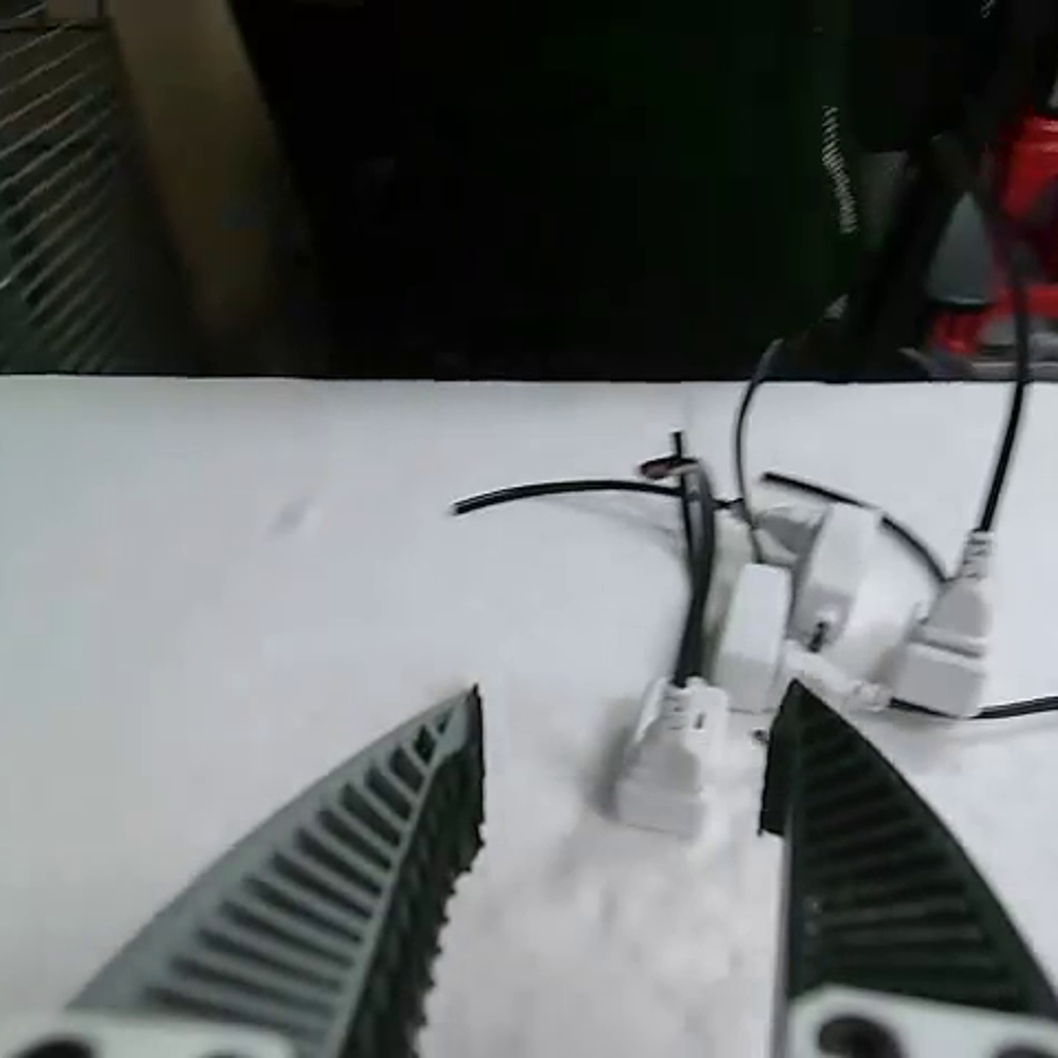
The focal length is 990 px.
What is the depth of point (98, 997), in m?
0.078
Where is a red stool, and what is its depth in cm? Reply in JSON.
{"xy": [1052, 153], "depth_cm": 226.0}
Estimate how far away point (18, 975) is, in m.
0.282
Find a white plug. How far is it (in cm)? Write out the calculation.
Pixel: (675, 748)
Opposite edges: (629, 744), (715, 763)
Apparent size = √((715 - 629)² + (763 - 744)²) = 88 px
Physical size ≈ 2.8 cm
Distance from the camera = focal length × physical size / apparent size = 990 × 2.8 / 88 = 31.5 cm
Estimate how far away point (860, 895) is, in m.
0.091
